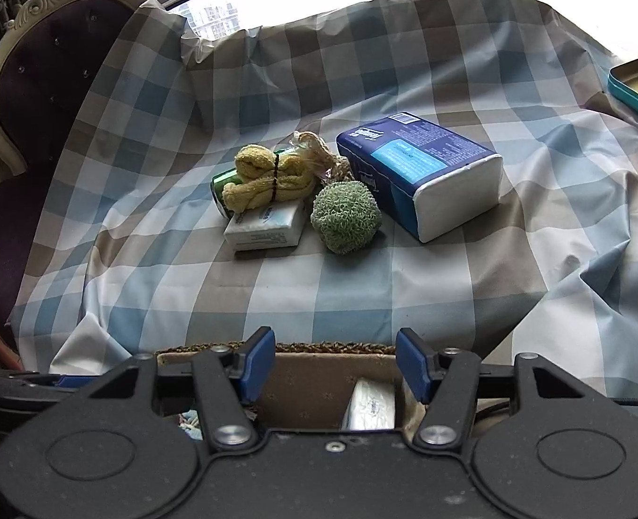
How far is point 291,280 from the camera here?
0.31 meters

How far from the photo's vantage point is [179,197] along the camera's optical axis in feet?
1.70

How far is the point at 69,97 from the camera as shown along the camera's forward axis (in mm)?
564

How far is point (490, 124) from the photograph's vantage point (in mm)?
434

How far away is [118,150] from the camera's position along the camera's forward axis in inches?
23.52

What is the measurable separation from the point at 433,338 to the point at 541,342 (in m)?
0.08

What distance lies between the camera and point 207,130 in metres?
0.66

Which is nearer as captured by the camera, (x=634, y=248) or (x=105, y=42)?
(x=634, y=248)

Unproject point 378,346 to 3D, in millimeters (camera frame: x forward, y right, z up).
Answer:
(227, 39, -58)

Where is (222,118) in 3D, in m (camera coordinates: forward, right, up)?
(0.645, -0.194, 0.278)

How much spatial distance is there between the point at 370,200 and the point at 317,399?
172 mm

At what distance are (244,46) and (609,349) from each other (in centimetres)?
71.5

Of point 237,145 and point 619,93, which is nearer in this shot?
point 619,93

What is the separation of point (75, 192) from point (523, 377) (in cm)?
72.7

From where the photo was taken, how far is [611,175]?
26.4cm

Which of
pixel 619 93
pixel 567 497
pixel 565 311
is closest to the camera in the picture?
pixel 567 497

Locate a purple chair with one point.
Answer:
[46, 80]

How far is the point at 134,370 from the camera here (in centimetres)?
8.2
